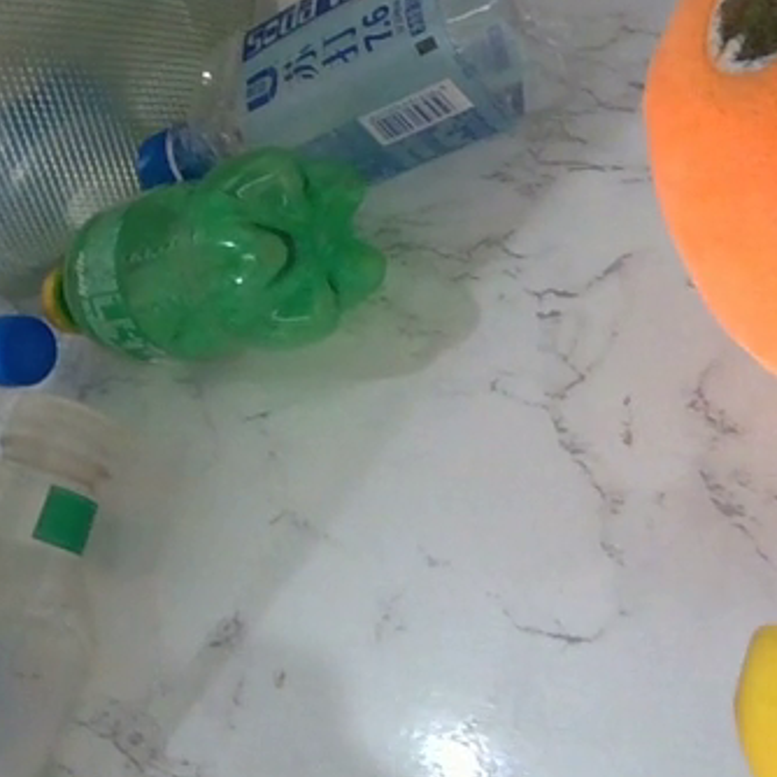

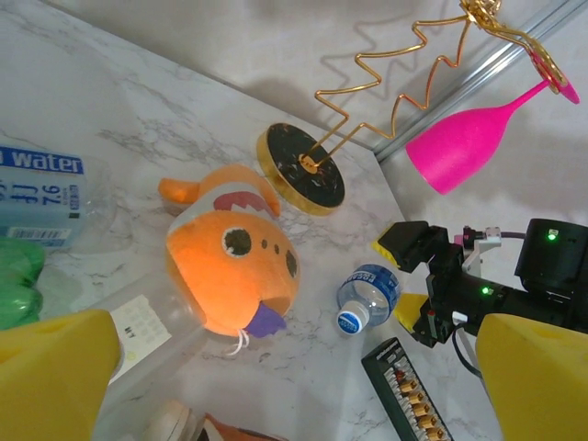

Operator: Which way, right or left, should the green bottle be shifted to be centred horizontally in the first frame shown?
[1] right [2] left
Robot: 1
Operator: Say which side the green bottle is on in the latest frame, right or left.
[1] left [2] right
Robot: 1
